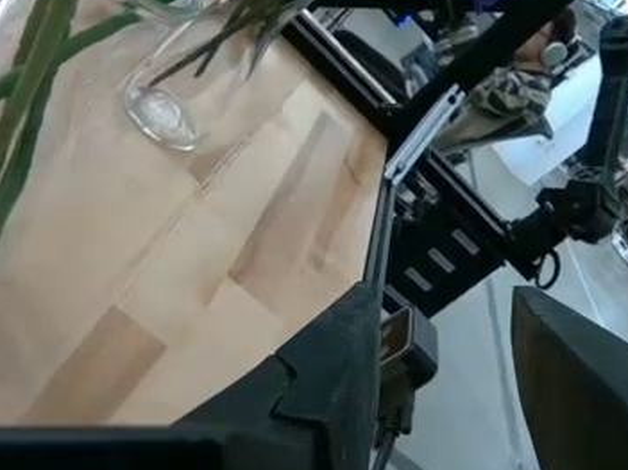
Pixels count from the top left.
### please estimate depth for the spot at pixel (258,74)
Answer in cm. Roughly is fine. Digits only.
57

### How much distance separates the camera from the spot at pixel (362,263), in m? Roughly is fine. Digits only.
0.47

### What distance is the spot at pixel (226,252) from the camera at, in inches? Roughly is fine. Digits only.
14

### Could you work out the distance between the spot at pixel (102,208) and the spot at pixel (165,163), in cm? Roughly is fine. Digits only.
7

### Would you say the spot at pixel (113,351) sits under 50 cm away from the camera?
yes

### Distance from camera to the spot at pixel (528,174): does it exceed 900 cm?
no

